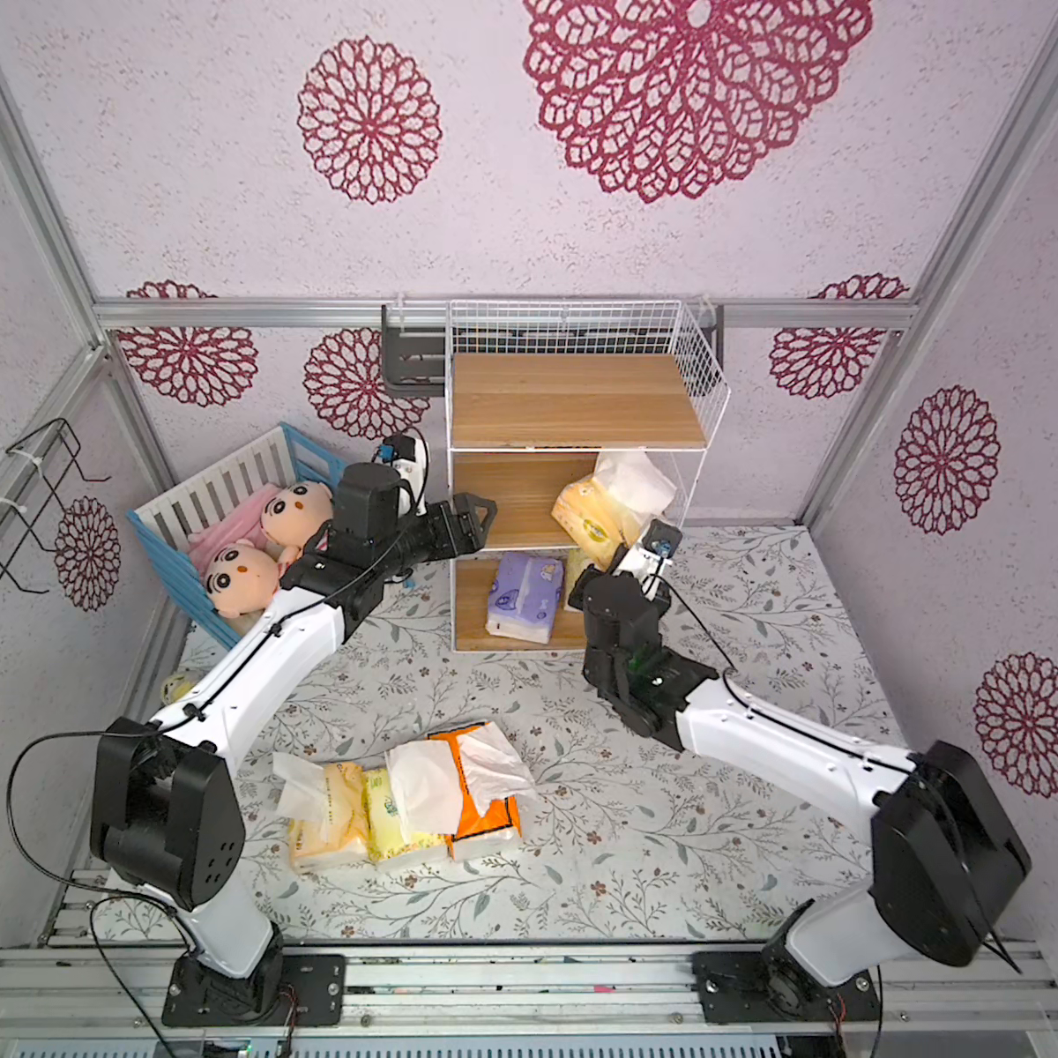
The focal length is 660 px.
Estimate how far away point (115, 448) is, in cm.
105.1
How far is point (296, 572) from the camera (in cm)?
61.5
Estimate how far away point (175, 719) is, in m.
0.478
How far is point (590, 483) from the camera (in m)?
0.850
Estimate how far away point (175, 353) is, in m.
1.016
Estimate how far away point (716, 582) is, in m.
1.157
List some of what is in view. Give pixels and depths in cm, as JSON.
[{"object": "blue white toy crib", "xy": [169, 521], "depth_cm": 100.6}]
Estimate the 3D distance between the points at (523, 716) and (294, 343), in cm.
66.8
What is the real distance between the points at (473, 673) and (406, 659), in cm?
11.1
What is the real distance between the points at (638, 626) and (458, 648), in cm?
50.1
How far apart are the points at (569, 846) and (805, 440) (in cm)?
80.9
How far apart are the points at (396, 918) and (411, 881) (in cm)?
4.6
